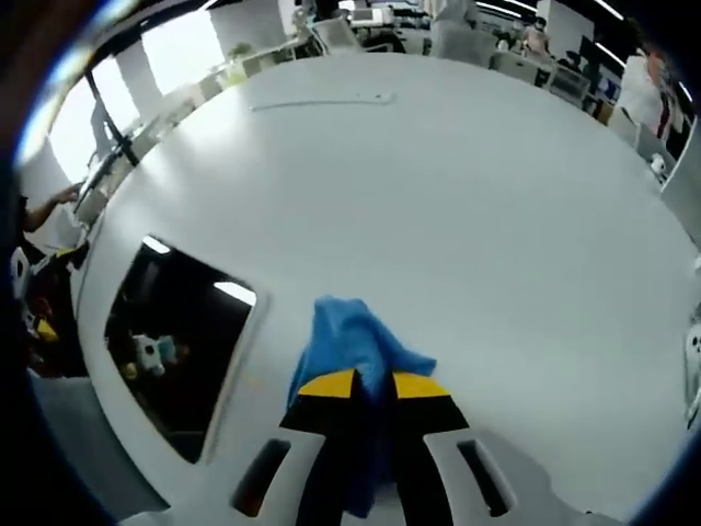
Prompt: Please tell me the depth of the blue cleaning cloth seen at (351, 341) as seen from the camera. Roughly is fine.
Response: around 0.11 m

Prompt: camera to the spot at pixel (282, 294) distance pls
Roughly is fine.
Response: around 0.16 m

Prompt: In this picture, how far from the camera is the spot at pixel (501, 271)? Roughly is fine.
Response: around 0.15 m

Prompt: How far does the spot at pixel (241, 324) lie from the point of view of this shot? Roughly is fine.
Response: around 0.14 m

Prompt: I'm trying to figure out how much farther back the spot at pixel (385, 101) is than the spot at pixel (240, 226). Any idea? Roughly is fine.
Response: around 0.11 m

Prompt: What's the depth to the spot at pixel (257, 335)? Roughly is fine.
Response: around 0.14 m

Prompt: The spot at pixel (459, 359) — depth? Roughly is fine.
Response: around 0.13 m

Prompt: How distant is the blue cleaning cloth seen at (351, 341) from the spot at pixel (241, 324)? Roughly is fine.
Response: around 0.08 m

